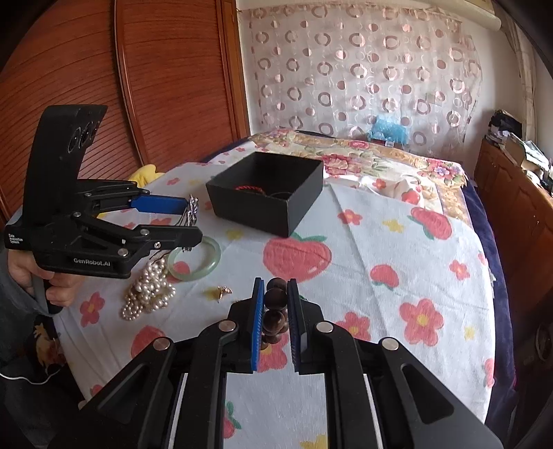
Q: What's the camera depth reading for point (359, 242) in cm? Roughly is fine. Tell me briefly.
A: Looks like 25 centimetres.
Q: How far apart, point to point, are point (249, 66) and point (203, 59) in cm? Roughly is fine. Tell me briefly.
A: Just about 121 centimetres.
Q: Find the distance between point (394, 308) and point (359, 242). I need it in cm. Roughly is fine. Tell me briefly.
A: 10 centimetres
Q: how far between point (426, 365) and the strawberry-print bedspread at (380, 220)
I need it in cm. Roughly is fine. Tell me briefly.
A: Just about 20 centimetres.
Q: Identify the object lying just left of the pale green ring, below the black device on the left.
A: a bunch of pearl-like beads
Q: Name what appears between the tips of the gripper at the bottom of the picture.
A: a cluster of dark brown beads
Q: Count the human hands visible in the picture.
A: one
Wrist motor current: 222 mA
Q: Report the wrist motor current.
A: 222 mA
